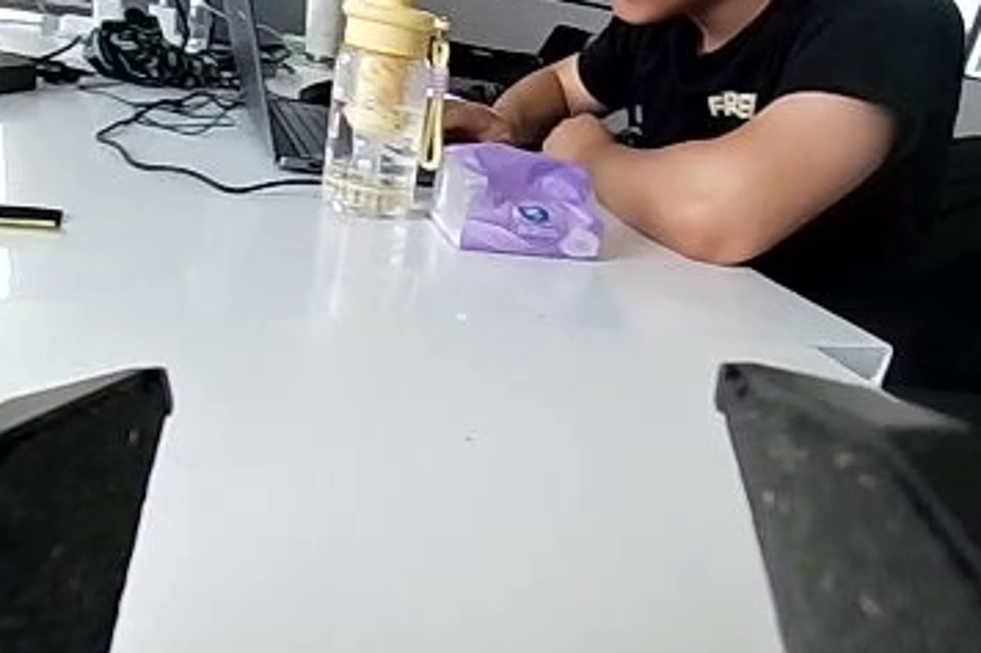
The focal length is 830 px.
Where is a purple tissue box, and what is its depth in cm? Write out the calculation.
Location: (516, 202)
Edges: (437, 192), (597, 207)
Apparent size = sqrt((597 - 437)^2 + (207 - 192)^2) = 161 px
Real size: about 12.7 cm
Depth = focal length * real size / apparent size = 830 * 12.7 / 161 = 65.5 cm
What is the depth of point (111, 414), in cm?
8.9
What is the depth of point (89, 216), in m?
0.545
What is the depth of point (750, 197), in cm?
68.8
